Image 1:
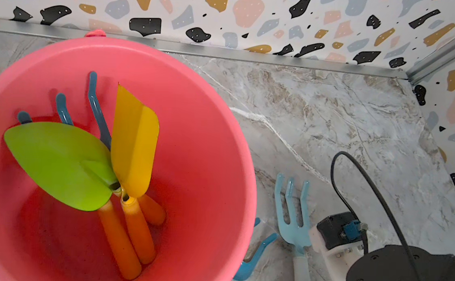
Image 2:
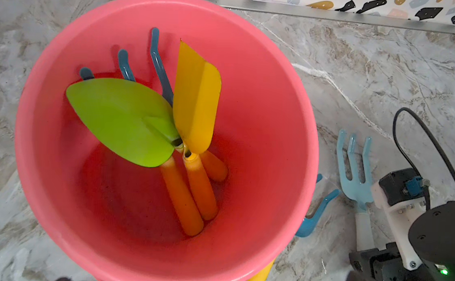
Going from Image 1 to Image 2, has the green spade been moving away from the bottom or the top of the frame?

the bottom

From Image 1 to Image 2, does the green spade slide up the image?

yes

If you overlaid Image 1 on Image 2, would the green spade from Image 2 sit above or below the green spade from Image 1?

above

